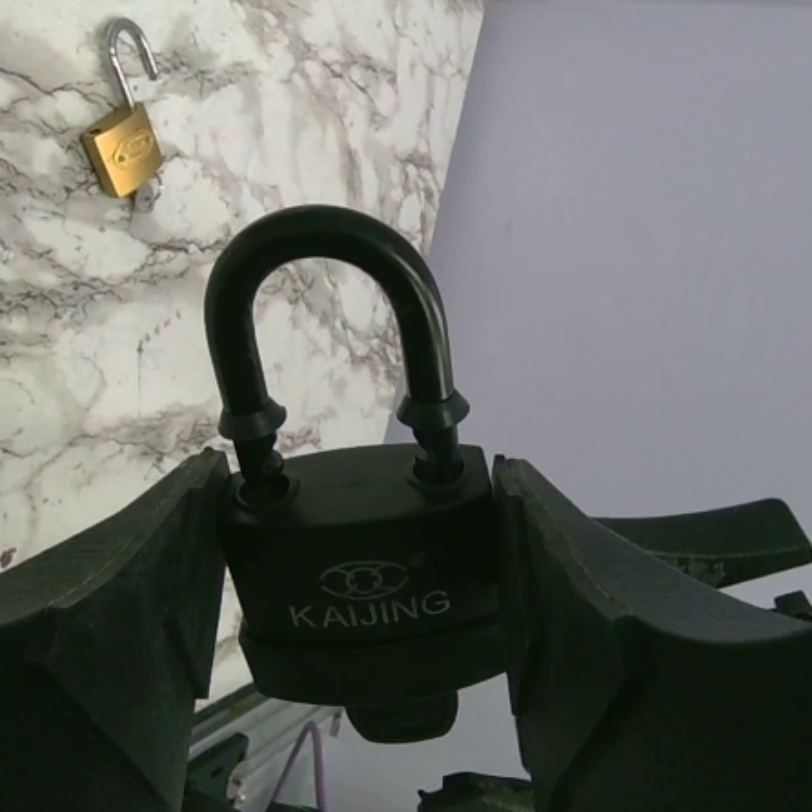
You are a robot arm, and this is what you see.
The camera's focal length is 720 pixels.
0.03 m: is the smooth black arch-shackled padlock at (359, 548) wider than that?

Yes.

Which lies at a shorter distance from the camera: the brass padlock at (121, 142) or the smooth black arch-shackled padlock at (359, 548)? Reply in plain English.

The smooth black arch-shackled padlock, it seems.

